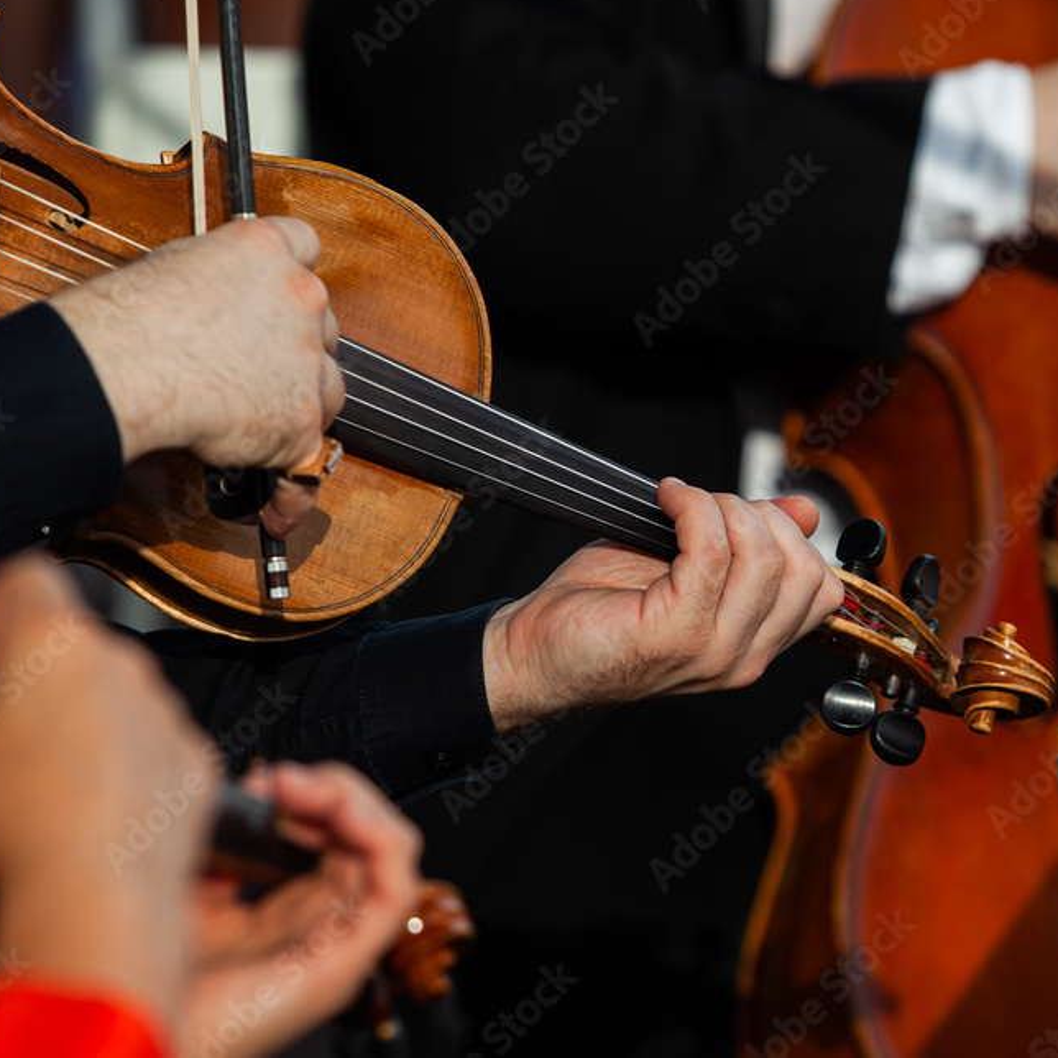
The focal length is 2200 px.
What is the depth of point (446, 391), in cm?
65.6
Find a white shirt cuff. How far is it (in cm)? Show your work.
Position in the image: (963, 183)
Edges: (917, 311), (1002, 64)
Apparent span = √((1002 − 917)² + (311 − 64)²) = 261 px
Physical span ≈ 10.6 cm
Depth = focal length × physical span ÷ apparent span = 2200 × 10.6 ÷ 261 = 89.3 cm
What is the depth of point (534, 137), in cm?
88.3
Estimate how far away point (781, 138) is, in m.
0.89
